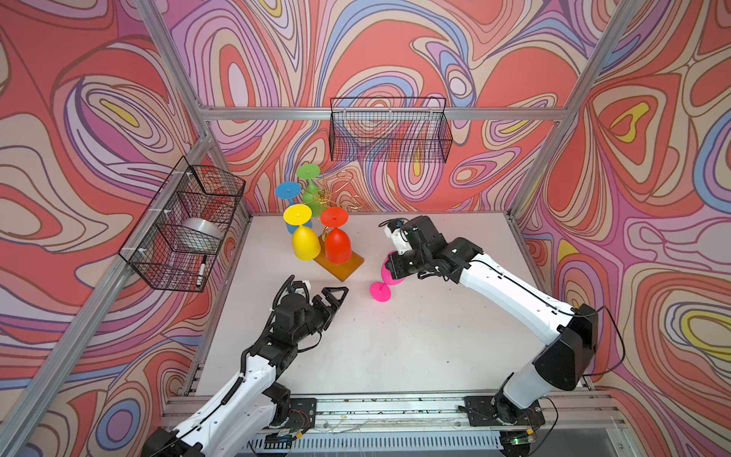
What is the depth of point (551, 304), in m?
0.460
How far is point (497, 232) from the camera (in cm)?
117.3
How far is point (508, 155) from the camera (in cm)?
107.1
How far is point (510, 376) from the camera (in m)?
0.681
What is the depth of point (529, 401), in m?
0.597
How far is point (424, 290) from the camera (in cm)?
99.2
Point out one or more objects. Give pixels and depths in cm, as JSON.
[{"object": "red plastic wine glass", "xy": [339, 248], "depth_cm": 84.0}, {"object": "gold wire glass rack", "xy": [329, 187], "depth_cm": 118.3}, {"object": "yellow plastic wine glass", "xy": [307, 246], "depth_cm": 84.0}, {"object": "wooden rack base board", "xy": [343, 271], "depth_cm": 102.6}, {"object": "green plastic wine glass", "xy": [312, 196], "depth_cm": 84.1}, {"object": "blue plastic wine glass", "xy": [289, 190], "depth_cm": 82.4}]
